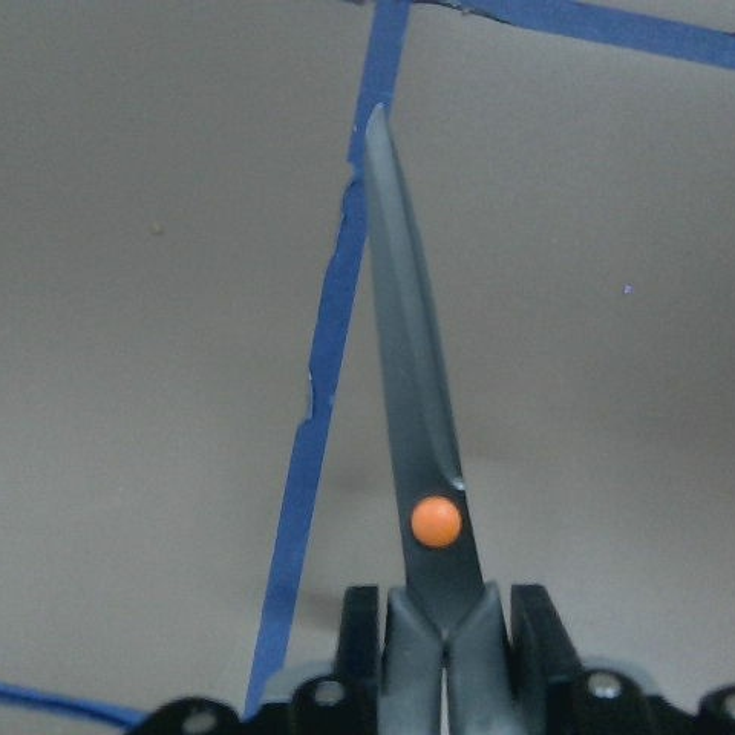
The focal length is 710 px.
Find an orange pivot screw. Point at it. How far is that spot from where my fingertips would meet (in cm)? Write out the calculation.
Where the fingertips would meet: pixel (445, 626), depth ≈ 16.0 cm
Orange pivot screw: pixel (435, 519), depth ≈ 14.6 cm
Forward = object depth - fingertip depth = 14.6 - 16.0 = -1.4 cm
Right of the fingertips ≈ -0.3 cm
Down from the fingertips ≈ -2.7 cm
Total distance = √(forward² + right² + down²) = √((-1.4)² + (-0.3)² + (-2.7)²) = 3.1 cm
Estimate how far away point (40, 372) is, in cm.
22.0
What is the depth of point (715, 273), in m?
0.213
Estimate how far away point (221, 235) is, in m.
0.214
